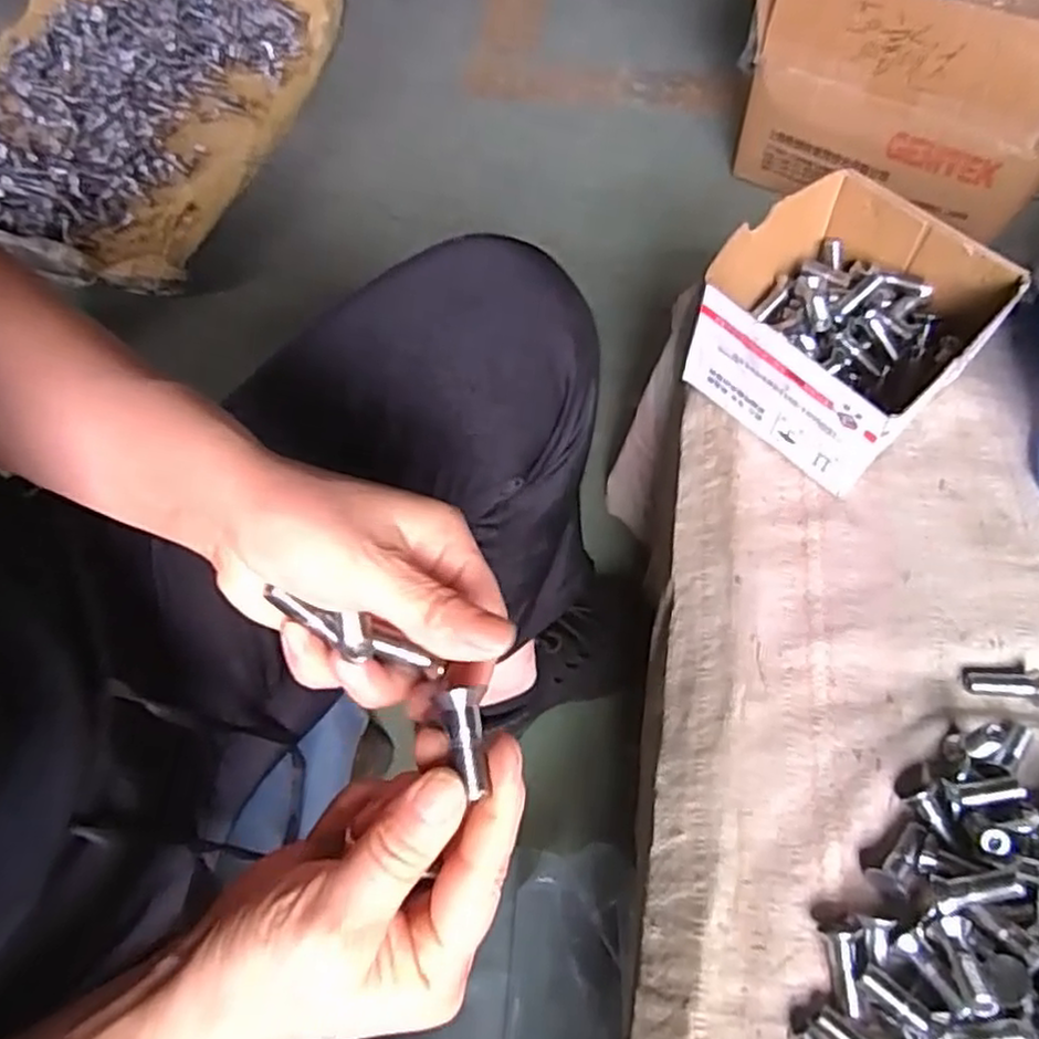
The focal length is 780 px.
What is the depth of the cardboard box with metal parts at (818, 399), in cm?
47.7
